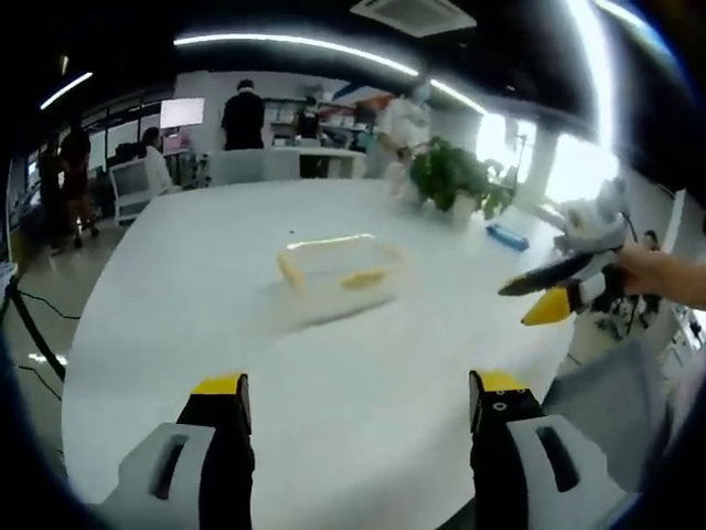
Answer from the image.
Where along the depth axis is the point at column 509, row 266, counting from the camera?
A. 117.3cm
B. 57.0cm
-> B
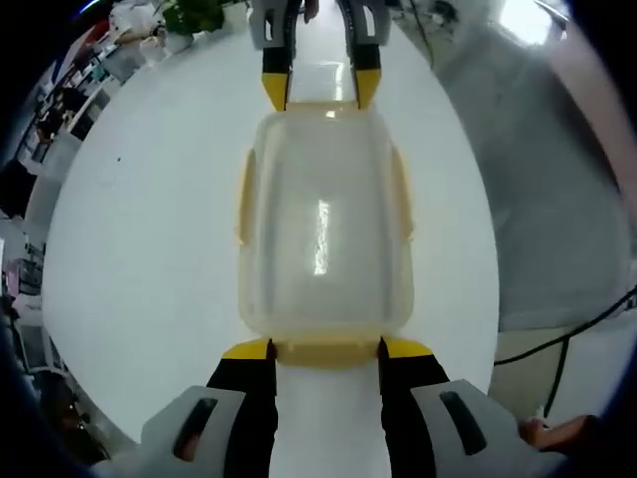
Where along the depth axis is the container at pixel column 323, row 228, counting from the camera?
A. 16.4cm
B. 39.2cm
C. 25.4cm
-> A
